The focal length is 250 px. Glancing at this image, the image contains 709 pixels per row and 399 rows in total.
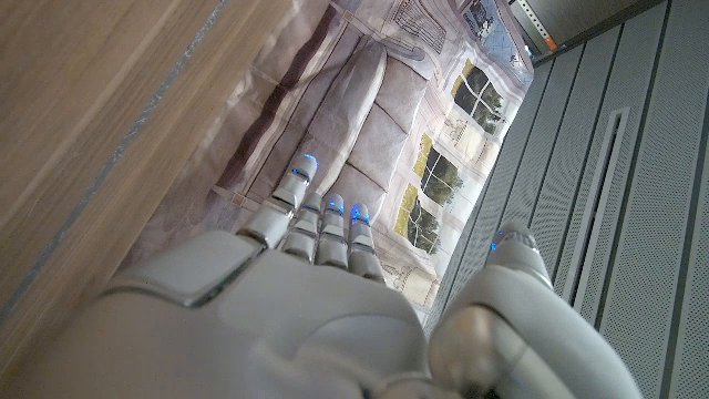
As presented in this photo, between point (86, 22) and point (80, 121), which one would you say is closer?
point (86, 22)

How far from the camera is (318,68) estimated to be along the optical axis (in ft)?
2.146

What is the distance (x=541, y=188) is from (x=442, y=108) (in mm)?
1068

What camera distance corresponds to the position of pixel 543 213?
1.420m

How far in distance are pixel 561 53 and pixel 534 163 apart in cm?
93.6

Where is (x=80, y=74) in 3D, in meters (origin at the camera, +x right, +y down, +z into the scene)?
(-0.234, -0.104, 0.208)

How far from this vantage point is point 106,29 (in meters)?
0.209

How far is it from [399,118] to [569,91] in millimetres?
1677

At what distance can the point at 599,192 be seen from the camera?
1.247m

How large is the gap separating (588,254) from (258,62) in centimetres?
152.1

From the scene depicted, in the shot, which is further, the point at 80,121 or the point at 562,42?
the point at 562,42

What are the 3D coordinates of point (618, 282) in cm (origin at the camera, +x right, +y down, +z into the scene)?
(107.8, 28.2, 102.8)

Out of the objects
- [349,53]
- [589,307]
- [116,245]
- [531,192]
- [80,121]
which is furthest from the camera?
[531,192]

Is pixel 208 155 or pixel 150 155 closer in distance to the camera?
pixel 150 155

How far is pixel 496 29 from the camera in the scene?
3.107ft

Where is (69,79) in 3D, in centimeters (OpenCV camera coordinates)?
(-23.5, -9.7, 20.1)

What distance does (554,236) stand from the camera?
131.6 centimetres

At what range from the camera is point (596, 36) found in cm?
169.4

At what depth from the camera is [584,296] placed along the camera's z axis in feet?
3.584

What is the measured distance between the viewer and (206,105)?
0.488 metres

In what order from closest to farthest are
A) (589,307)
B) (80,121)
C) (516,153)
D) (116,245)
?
(80,121)
(116,245)
(589,307)
(516,153)

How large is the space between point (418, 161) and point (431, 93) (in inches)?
8.56

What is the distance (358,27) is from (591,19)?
1.969 meters
